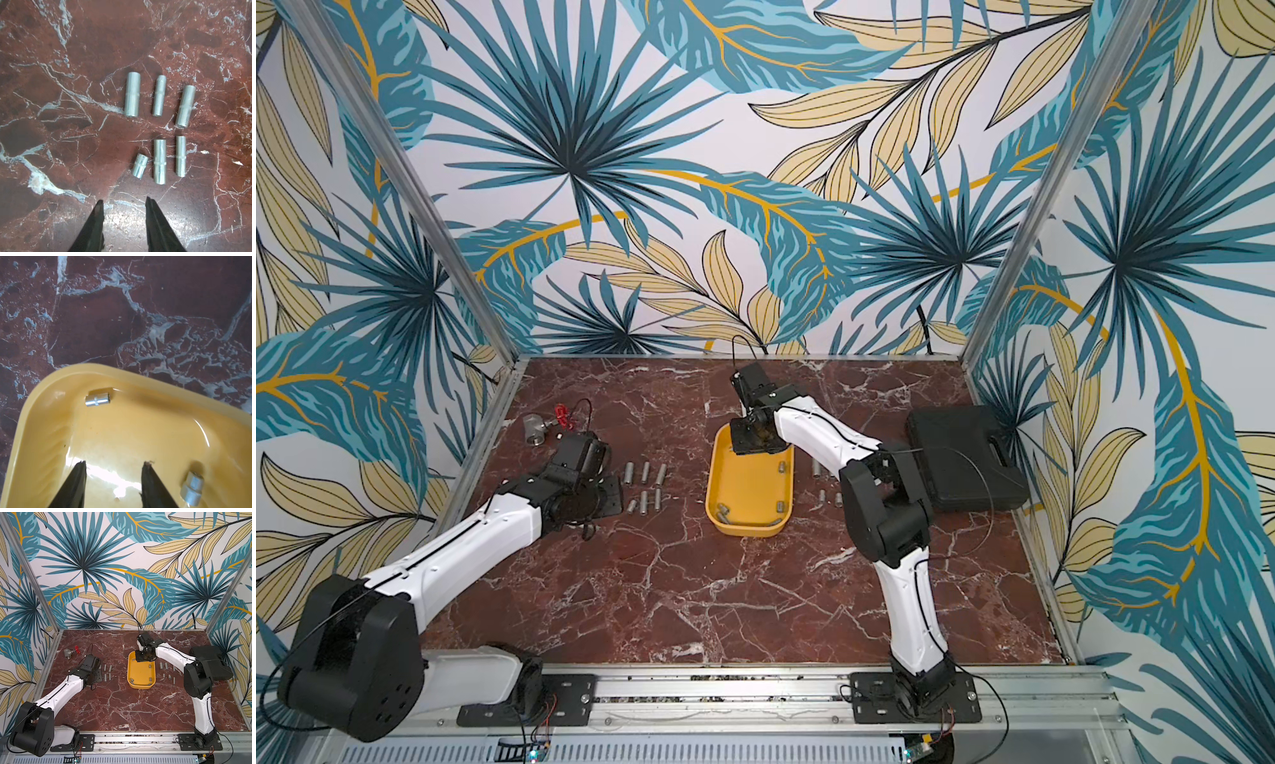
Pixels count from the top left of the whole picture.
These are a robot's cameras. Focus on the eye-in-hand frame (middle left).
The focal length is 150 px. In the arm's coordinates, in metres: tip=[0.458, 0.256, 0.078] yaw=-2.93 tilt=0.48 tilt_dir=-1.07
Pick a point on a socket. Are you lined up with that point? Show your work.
Socket: at (192, 488)
Going straight down, the gripper lands at: (121, 438)
Offset right in the picture ≈ 0.064 m
Offset up in the picture ≈ -0.035 m
Picture right, in the arm's axes = (cos(yaw), sin(yaw)) = (cos(-2.93), sin(-2.93)) = (-0.978, -0.210)
Picture up, in the arm's axes = (-sin(yaw), cos(yaw)) = (0.210, -0.978)
Move = offset right * picture right + offset up * picture up = 0.064 * (-0.978, -0.210) + (-0.035) * (0.210, -0.978) = (-0.070, 0.021) m
New position = tip + move = (0.458, 0.256) + (-0.070, 0.021) = (0.388, 0.277) m
Length of the move = sqrt((-0.070)^2 + 0.021^2) = 0.073 m
Lined up (within 0.02 m)? 0.073 >= 0.02, so no
